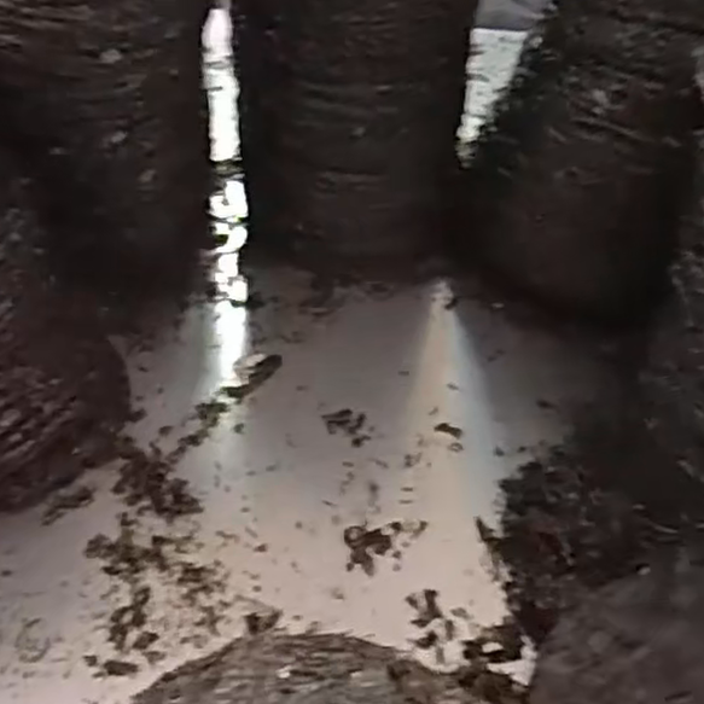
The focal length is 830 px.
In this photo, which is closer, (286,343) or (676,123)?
(676,123)

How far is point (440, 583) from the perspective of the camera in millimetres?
537

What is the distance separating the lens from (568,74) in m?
0.592

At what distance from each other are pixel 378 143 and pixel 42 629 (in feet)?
1.388

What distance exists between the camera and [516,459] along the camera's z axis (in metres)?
0.605

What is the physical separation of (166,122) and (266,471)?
268mm

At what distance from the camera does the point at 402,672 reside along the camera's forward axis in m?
0.372

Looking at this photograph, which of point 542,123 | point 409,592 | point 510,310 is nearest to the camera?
point 409,592

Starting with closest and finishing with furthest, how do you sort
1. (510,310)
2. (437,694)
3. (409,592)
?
1. (437,694)
2. (409,592)
3. (510,310)

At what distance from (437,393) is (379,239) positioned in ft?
0.481

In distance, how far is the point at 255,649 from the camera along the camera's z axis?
14.60 inches

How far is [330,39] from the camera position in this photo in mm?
578

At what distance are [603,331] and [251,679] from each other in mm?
404

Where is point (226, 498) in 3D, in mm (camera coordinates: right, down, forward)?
(-87, 100, 569)

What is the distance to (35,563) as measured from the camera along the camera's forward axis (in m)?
0.523

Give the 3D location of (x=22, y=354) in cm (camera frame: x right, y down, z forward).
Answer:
(-21.4, 0.2, 52.2)

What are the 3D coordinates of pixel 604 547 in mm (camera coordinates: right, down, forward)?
(159, 123, 546)

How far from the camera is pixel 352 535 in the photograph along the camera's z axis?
1.823 feet

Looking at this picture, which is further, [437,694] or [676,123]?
[676,123]

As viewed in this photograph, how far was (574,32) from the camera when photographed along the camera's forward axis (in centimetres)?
57.9

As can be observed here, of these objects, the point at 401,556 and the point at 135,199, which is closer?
the point at 401,556

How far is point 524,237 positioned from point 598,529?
0.231m

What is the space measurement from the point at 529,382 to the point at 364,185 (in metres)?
0.207
